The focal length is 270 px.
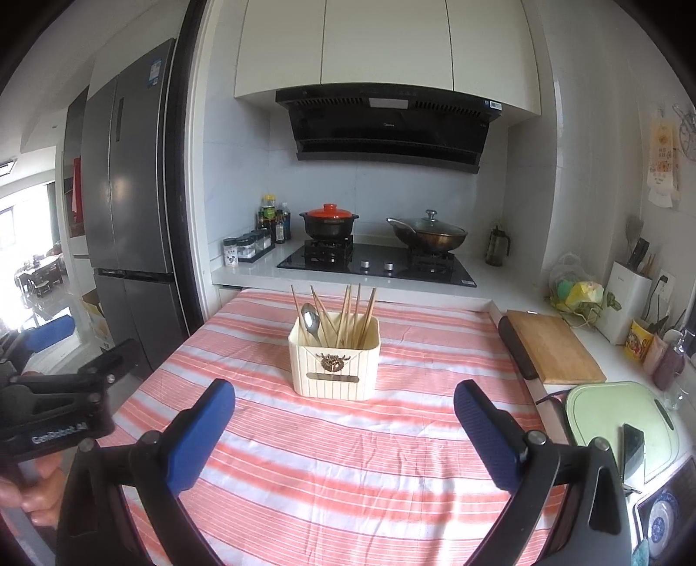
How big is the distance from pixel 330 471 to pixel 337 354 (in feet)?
0.639

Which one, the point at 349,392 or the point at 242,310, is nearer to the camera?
the point at 349,392

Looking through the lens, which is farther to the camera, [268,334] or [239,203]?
[239,203]

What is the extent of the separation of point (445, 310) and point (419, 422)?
0.474 m

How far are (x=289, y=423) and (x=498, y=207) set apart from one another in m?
1.344

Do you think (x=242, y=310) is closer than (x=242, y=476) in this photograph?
No

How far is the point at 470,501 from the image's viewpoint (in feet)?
0.918

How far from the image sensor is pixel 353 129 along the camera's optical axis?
0.996 metres

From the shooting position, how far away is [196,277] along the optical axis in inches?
34.89

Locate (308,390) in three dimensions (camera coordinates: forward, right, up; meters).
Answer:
(0.486, -0.067, -0.171)

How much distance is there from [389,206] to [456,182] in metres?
0.372

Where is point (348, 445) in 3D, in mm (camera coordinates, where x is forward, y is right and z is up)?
(395, 8, -238)

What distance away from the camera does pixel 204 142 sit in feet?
2.404

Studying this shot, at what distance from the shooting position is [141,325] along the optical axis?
1.096 metres

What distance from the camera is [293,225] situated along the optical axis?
1.396 metres

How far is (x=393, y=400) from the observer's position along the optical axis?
19.17 inches

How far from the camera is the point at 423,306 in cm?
84.0

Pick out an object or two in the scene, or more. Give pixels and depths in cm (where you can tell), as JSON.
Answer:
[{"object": "green board", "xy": [618, 425]}, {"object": "metal spoon", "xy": [311, 320], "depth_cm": 53.6}, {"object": "wooden cutting board", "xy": [550, 346], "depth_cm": 50.5}]
